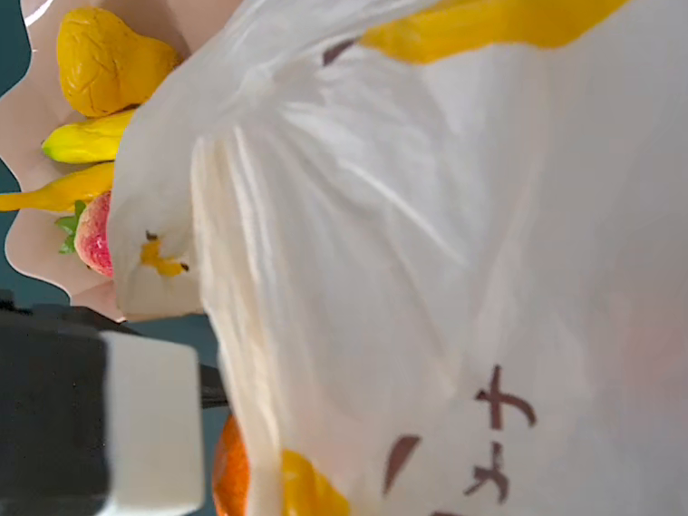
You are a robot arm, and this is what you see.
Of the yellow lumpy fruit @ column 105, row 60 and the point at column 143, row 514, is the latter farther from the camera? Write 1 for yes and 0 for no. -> 0
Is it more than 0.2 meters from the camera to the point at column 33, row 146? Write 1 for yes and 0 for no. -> 1
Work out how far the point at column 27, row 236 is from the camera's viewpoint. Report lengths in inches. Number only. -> 17.4
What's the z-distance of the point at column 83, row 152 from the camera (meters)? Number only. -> 0.426
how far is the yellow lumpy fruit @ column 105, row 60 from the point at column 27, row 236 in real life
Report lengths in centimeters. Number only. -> 14.2
